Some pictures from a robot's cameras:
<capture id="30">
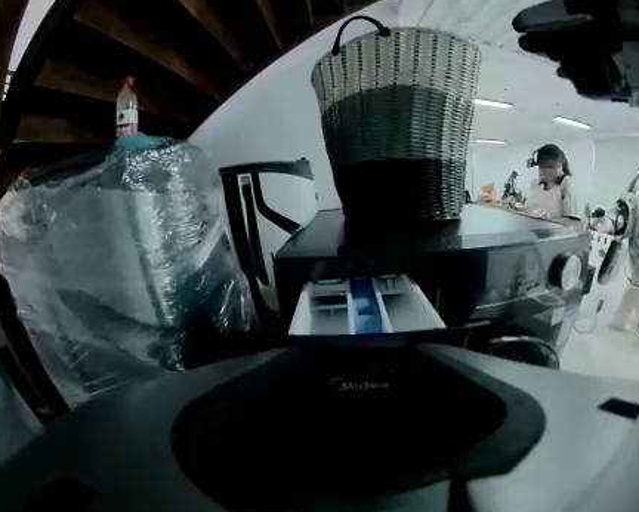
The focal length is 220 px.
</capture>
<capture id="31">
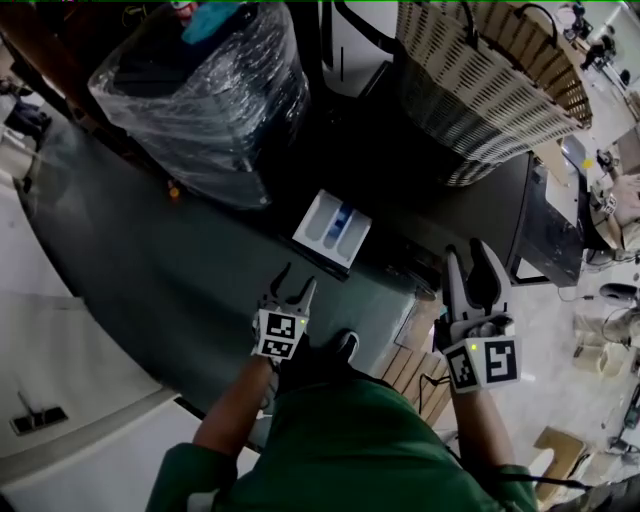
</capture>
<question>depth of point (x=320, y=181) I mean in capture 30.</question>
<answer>Maybe 1684 mm.</answer>
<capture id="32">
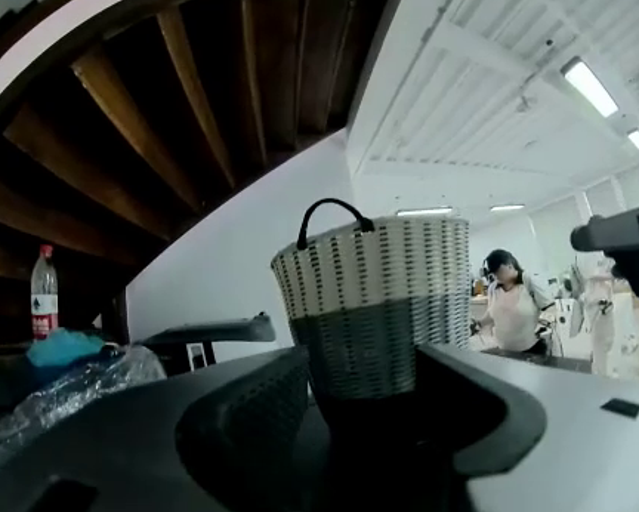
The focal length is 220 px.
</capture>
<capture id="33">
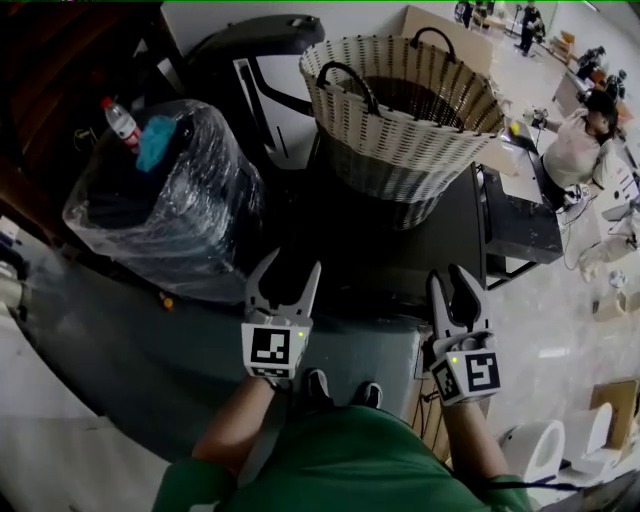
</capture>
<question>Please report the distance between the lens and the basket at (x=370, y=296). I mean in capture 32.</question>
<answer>Its depth is about 338 mm.</answer>
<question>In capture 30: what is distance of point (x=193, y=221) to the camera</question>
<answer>The camera is 520 mm from point (x=193, y=221).</answer>
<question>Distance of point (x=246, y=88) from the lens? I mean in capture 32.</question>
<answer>874 mm, roughly.</answer>
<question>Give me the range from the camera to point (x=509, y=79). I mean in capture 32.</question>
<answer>Approximately 1120 mm.</answer>
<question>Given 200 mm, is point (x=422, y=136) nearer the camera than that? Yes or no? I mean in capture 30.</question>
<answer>no</answer>
